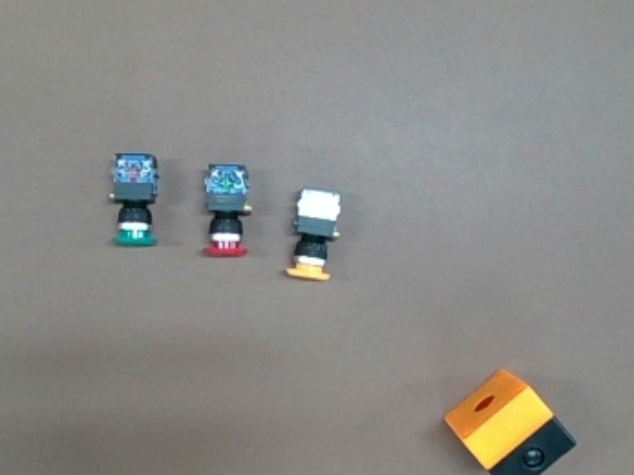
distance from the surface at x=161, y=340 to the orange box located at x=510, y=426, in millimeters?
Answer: 315 mm.
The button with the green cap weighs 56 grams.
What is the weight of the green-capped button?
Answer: The green-capped button weighs 56 grams.
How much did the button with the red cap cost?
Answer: I can't tell the price of the red-capped button from the photo.
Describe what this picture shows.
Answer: Three push buttons with green, red and yellow-orange caps lie in a row on a plain grey-brown surface, with an orange and black box near the bottom right corner.
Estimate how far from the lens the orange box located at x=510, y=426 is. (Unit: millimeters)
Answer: 576 mm.
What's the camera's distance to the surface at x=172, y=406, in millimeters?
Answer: 644 mm.
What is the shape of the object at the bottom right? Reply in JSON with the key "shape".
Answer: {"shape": "box-shaped"}
